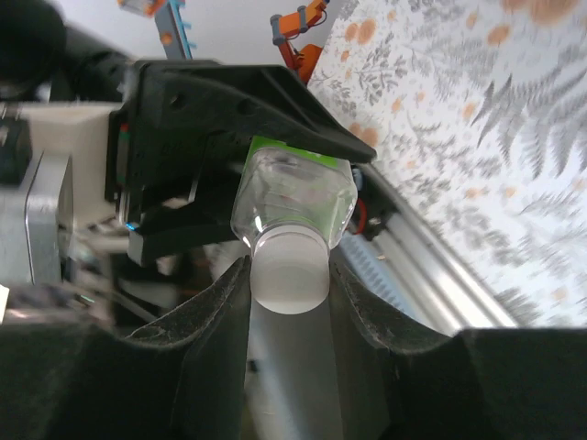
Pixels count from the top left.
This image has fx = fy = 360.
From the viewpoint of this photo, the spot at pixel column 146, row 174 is 19.2 cm away.
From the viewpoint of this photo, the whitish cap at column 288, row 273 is 13.8 cm away.
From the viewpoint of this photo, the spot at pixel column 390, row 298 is 49.1 cm away.
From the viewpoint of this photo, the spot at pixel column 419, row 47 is 48.0 cm away.
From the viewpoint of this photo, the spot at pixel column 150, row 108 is 15.8 cm away.
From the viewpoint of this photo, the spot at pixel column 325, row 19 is 71.0 cm away.
